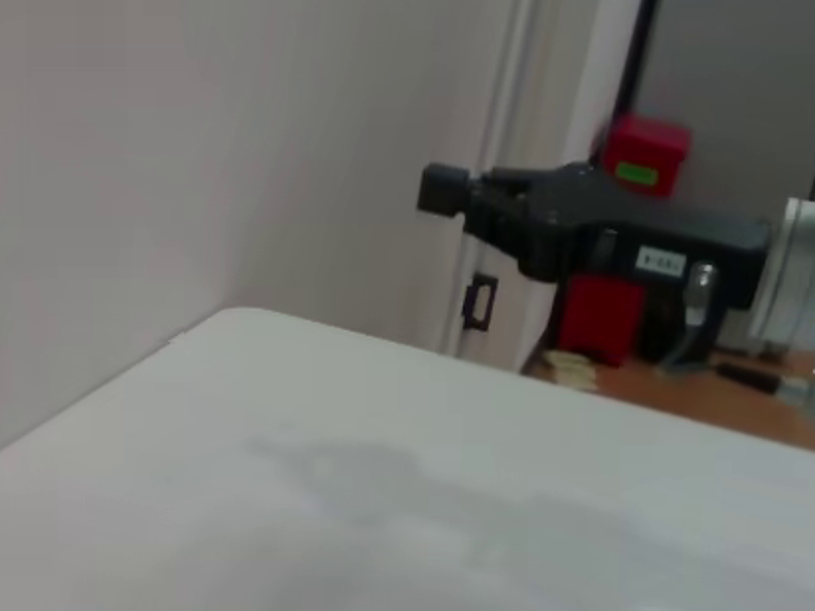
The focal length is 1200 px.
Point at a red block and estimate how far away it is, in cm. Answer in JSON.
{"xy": [645, 155], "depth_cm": 279.8}
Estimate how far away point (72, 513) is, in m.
0.531
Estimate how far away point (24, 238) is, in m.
0.548
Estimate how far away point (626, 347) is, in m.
2.719
